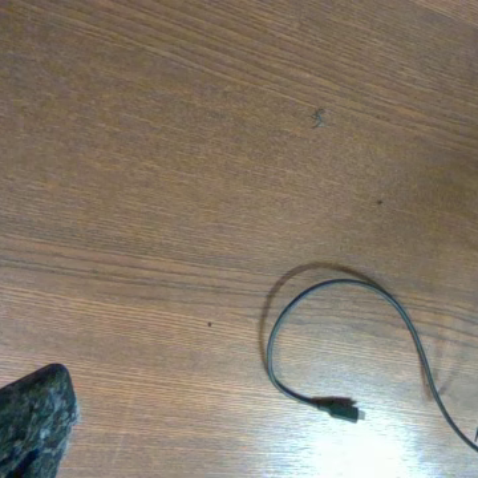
Question: Is the separation between the small plug at (337, 405) and the tool tip below 43cm? True or false?
Answer: True

